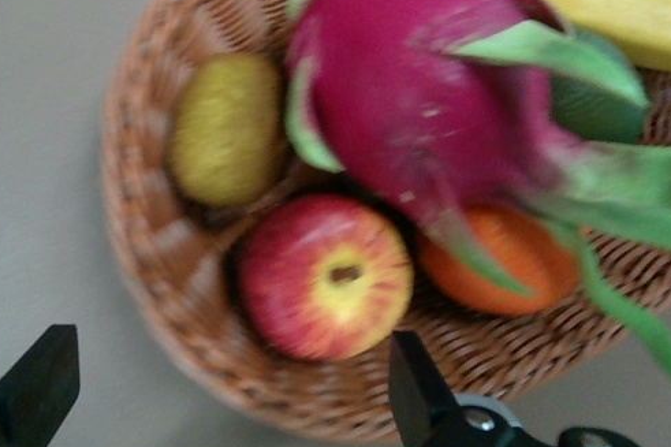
remaining end effector advance to the apple at pixel <323, 267>? Use centimetres.
5.0 cm
remaining end effector advance to the banana at pixel <651, 18>? Use centimetres.
10.9 cm
The banana at pixel <651, 18> sideways from the fingers: how far? Use centimetres.
right by 20.1 cm
I need to center on the apple at pixel <323, 267>. Shift left or right?
right
